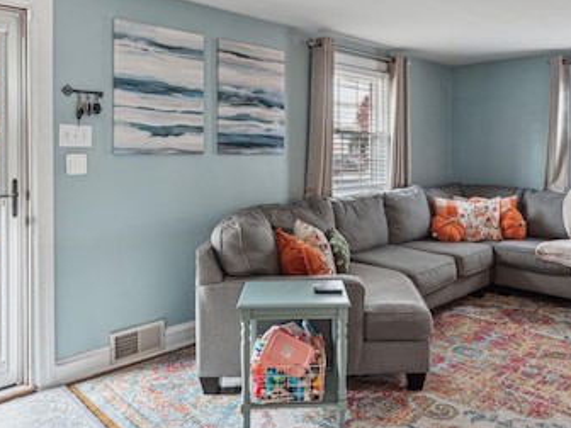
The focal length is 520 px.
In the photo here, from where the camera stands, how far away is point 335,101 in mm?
4541

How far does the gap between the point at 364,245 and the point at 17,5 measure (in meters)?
2.81

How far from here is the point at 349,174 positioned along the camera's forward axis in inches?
187

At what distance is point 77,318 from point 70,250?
0.39 meters

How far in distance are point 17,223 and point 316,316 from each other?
1719 mm

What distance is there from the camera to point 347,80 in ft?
15.1

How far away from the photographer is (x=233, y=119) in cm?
369

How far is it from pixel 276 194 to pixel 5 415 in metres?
2.12

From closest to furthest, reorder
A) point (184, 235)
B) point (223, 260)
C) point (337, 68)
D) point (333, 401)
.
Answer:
point (333, 401) → point (223, 260) → point (184, 235) → point (337, 68)

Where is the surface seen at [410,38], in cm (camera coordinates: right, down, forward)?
(107, -151, 427)

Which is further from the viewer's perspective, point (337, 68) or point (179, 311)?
point (337, 68)

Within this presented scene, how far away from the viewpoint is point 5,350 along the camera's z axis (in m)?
3.07

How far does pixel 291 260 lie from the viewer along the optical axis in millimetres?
3091

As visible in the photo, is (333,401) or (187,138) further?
(187,138)

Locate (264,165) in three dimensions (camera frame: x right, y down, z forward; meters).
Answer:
(-0.15, -0.37, 3.96)

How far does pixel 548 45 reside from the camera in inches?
172

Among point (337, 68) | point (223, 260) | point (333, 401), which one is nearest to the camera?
point (333, 401)

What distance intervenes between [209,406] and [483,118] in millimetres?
4113

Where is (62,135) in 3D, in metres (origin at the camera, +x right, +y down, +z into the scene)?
(-1.21, -0.44, 2.95)

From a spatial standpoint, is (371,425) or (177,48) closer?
(371,425)

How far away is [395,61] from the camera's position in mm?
4769

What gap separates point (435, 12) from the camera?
3455 mm

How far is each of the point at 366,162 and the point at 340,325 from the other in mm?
2711
